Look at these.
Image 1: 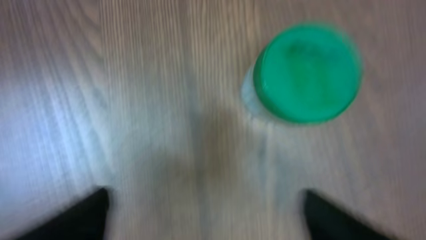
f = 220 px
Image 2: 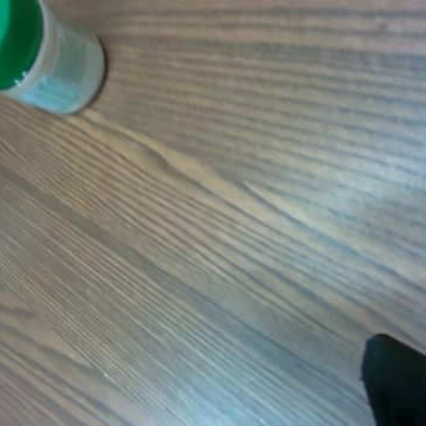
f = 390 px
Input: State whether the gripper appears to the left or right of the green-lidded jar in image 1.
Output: left
